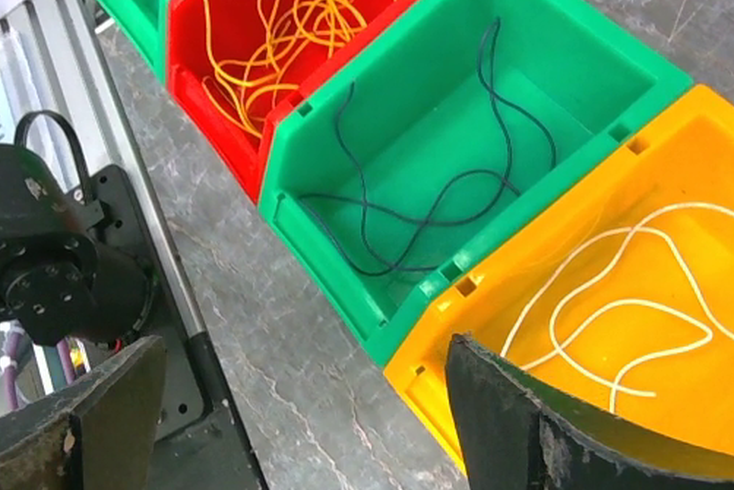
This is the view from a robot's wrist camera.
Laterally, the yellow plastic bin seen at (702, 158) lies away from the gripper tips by 0.166m to the right.
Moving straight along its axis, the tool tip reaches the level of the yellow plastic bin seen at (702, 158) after 0.107m.
